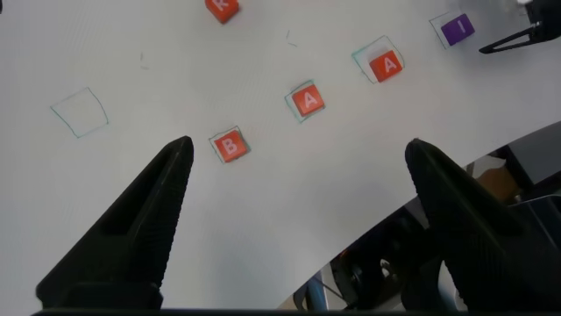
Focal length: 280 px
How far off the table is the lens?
It's 36 cm up.
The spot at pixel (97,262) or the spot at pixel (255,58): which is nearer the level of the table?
It's the spot at pixel (255,58).
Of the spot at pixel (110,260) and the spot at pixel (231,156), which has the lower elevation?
It's the spot at pixel (231,156).
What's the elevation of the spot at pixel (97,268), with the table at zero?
It's 28 cm up.
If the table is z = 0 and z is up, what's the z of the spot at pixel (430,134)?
It's 0 cm up.
